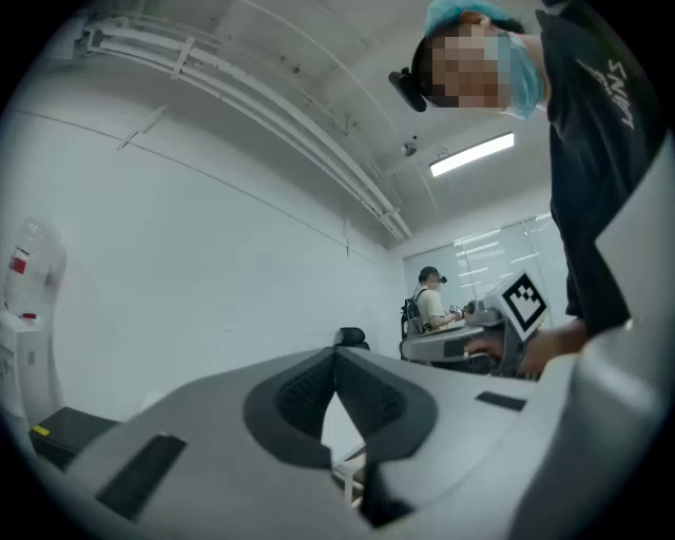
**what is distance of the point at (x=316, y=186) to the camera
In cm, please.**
~192.0cm

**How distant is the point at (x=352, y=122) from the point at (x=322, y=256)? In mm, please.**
~2080mm

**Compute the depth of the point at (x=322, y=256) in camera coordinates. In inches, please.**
~65.2in

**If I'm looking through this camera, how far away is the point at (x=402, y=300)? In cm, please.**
~269.6cm

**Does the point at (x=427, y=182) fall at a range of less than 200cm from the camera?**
no

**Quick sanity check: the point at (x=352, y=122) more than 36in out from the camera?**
yes

